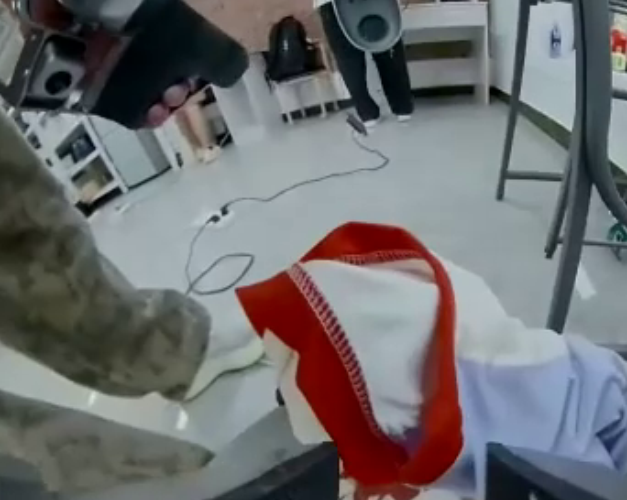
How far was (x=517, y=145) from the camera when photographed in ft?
3.496

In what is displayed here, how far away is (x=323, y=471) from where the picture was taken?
7.3 centimetres

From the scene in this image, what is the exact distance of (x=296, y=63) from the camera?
7.491 ft

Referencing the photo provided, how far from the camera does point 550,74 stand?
994 millimetres

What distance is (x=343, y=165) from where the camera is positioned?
1329 millimetres

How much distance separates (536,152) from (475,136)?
359 mm

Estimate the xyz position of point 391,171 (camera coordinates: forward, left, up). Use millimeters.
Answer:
(1125, -303, 333)

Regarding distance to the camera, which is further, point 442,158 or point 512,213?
point 442,158

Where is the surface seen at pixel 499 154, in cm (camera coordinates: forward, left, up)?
(101.8, -75.7, 45.4)

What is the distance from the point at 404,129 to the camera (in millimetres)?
1608

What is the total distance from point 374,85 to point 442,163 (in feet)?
5.610

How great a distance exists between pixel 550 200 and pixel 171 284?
127.5cm

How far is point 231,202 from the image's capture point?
4.570 ft

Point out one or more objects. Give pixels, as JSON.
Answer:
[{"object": "red collar", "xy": [358, 328]}]

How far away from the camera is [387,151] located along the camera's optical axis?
1.348 metres

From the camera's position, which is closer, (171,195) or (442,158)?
(442,158)

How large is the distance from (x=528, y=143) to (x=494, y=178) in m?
0.485

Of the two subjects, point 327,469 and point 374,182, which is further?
point 374,182
